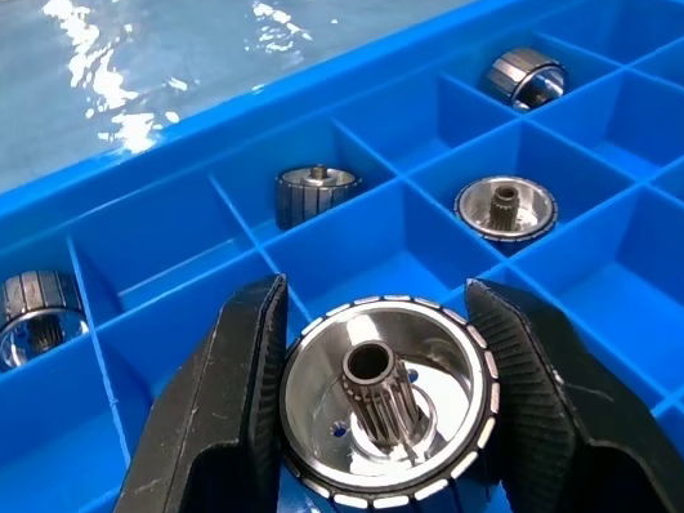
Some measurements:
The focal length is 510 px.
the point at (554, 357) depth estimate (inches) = 2.8
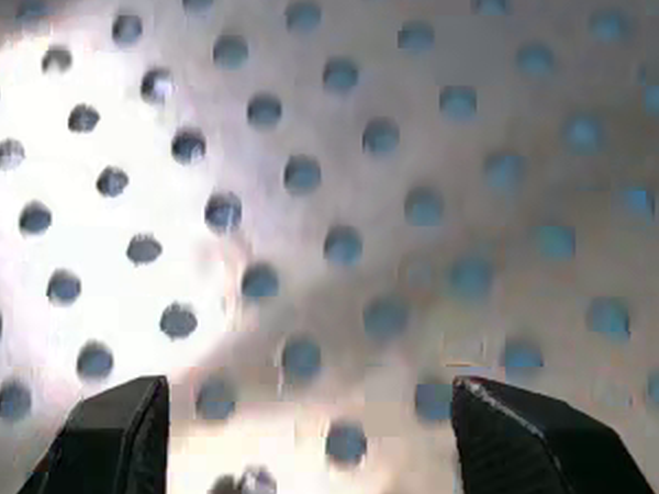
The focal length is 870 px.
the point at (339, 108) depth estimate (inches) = 6.4
